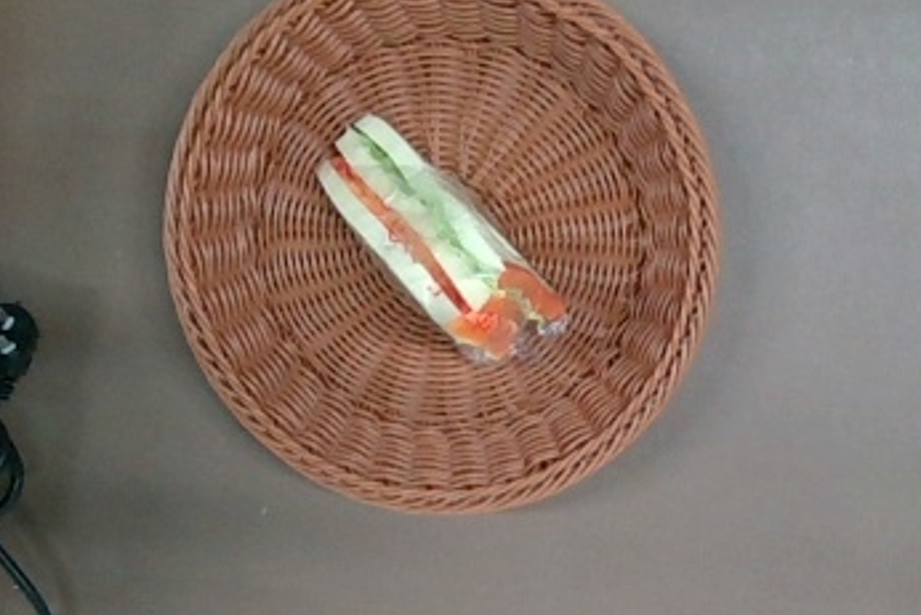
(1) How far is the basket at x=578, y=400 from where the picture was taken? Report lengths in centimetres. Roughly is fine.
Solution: 60 cm
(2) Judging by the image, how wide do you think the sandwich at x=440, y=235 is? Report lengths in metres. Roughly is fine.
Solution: 0.06 m
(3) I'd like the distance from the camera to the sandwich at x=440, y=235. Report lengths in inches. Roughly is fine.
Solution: 21 in
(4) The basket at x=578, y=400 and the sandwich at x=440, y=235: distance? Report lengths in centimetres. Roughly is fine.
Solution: 13 cm
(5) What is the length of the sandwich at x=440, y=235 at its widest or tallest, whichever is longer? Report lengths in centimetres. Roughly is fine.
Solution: 15 cm
